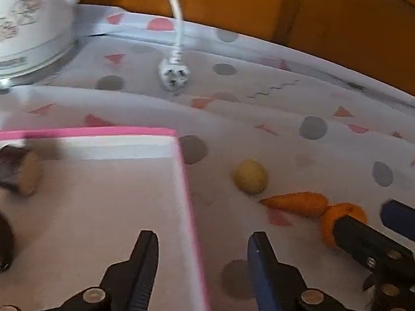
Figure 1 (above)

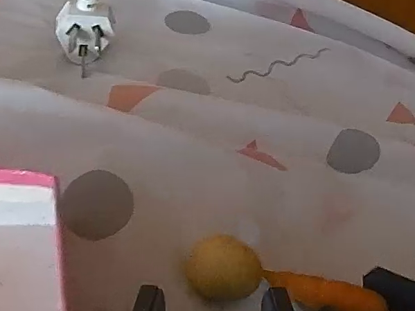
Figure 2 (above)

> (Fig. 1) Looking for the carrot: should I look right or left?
right
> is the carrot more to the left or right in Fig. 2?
right
